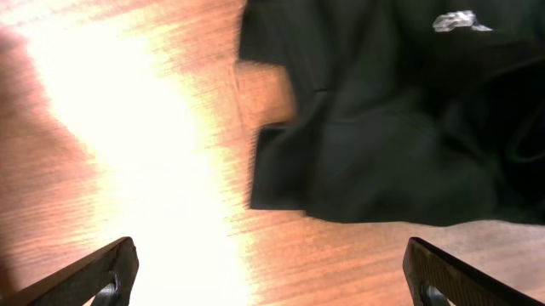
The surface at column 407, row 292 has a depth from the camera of 0.224 metres.
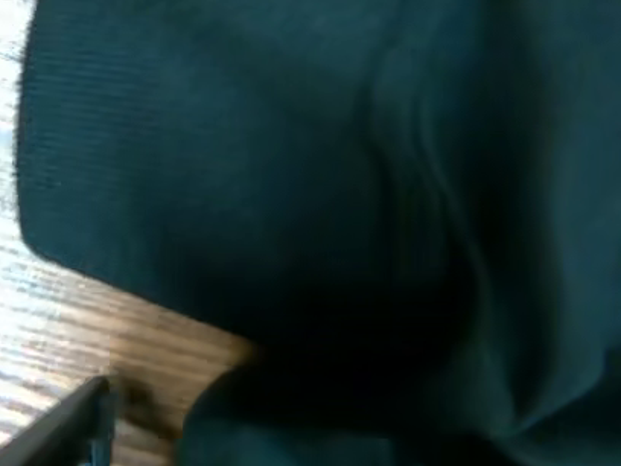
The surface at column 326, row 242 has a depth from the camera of 0.098 metres.
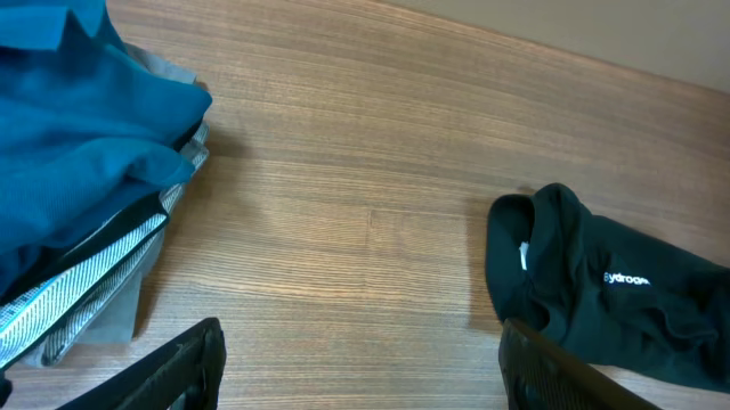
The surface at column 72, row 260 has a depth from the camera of 0.253 metres.
